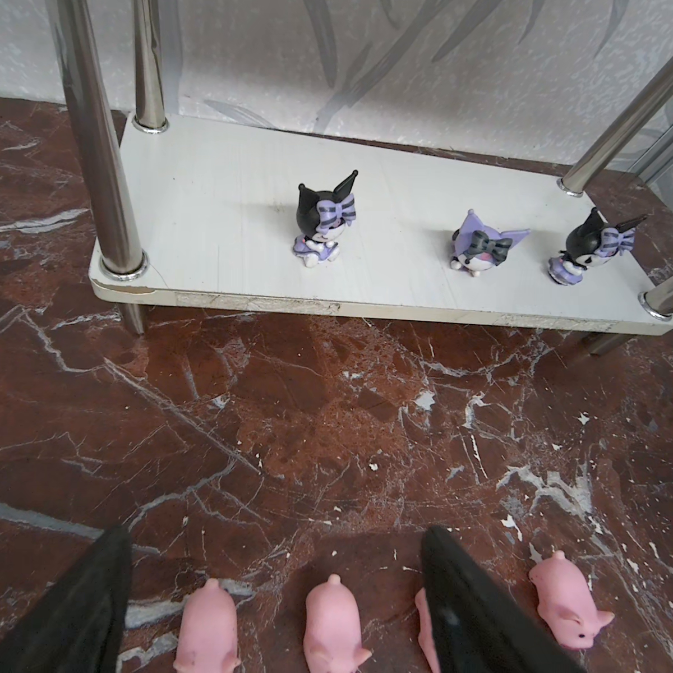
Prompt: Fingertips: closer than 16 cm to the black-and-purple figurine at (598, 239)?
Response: no

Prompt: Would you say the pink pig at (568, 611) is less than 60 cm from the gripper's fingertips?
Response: yes

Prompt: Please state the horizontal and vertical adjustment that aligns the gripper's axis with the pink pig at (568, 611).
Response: right 18.1 cm / down 16.1 cm

